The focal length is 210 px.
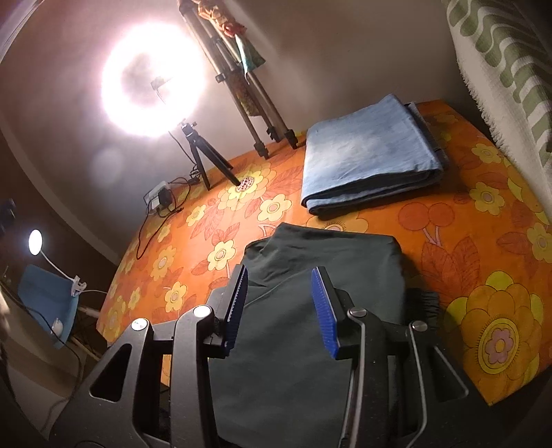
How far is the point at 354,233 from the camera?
248mm

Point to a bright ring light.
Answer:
[151,79]

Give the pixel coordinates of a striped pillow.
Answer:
[511,69]

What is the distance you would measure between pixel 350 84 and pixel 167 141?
60.4 centimetres

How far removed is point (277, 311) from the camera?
21.9 centimetres

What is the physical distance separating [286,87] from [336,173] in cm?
31.6

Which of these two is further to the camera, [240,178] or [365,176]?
[240,178]

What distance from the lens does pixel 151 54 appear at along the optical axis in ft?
1.223

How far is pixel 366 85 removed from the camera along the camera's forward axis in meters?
0.435

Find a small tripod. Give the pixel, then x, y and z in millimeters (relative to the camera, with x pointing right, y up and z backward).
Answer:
[212, 154], at (-163, 154, -496)

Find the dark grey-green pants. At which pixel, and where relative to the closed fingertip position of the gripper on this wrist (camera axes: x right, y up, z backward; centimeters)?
(345,252), offset (7.8, -0.5, -10.7)

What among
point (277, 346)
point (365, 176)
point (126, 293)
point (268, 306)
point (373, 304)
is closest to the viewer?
point (373, 304)

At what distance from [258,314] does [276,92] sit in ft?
1.705

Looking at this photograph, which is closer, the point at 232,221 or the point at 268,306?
the point at 268,306

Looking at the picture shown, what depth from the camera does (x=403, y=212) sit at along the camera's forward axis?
26.3cm

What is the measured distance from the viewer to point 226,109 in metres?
0.545

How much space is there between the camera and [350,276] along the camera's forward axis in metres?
0.201

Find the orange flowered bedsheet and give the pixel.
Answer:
(483, 276)

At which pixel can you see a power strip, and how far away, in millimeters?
(154, 199), 716 millimeters

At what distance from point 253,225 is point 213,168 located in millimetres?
402

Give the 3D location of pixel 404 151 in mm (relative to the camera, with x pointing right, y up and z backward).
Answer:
(203, 104, -283)

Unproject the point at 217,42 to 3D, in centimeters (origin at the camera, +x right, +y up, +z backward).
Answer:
(-13.4, 39.1, -34.2)

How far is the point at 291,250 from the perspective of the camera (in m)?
0.273
